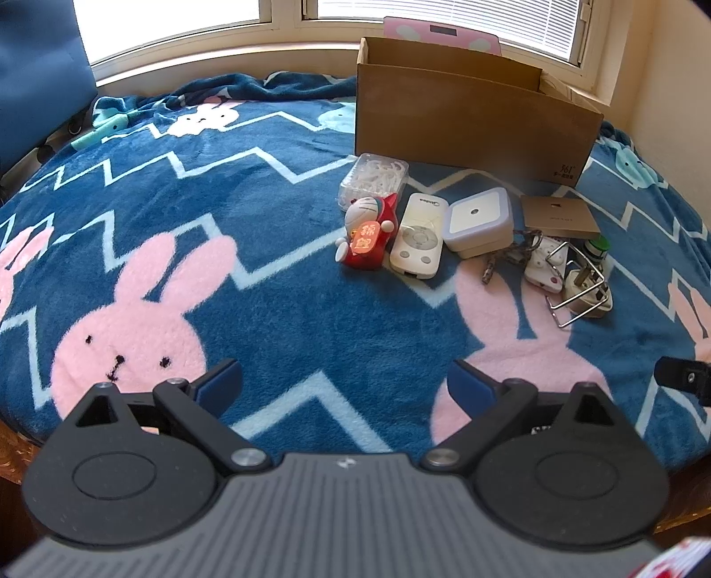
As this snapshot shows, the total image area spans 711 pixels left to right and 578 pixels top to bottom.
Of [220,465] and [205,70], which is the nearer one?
[220,465]

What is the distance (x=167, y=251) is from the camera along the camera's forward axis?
0.291 metres

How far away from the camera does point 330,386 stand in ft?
0.682

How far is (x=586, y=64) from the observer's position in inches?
21.27

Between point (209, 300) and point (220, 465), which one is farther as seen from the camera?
point (209, 300)

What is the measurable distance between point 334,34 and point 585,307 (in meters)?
0.741

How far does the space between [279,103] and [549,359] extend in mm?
611

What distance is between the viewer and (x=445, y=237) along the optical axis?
0.281m

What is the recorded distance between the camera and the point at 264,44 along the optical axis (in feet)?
2.058

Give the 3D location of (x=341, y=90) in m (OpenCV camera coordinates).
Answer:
(-0.008, -0.382, 0.583)

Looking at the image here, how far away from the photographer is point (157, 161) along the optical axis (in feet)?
1.397

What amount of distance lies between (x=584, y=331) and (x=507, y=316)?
8.2 cm

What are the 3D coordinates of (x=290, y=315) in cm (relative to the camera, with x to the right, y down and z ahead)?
(-4.2, 2.5, 24.5)

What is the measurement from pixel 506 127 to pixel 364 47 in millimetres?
229

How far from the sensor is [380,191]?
0.308m

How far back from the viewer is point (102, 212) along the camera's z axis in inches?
13.39

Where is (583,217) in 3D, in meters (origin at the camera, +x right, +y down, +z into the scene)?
(0.261, -0.070, 0.290)

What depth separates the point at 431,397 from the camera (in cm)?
20.3

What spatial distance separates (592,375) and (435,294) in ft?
0.504

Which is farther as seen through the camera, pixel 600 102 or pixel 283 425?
pixel 600 102

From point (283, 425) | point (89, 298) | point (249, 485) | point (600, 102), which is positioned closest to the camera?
point (249, 485)

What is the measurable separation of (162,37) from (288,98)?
0.496 metres

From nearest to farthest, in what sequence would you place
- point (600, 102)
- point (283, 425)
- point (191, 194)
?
point (283, 425)
point (191, 194)
point (600, 102)
